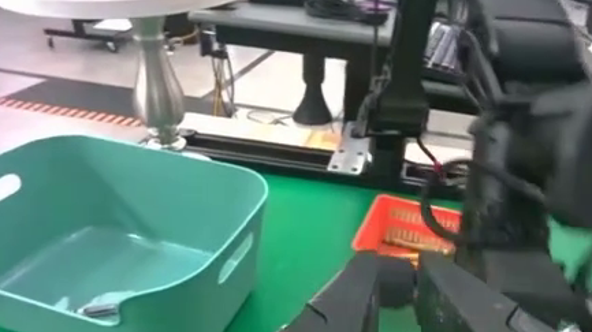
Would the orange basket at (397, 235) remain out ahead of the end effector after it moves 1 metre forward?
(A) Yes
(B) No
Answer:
(B)
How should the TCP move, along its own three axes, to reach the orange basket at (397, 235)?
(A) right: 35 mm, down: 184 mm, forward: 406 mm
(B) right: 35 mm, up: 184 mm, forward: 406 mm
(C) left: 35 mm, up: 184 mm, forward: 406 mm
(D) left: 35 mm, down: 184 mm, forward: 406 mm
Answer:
(A)
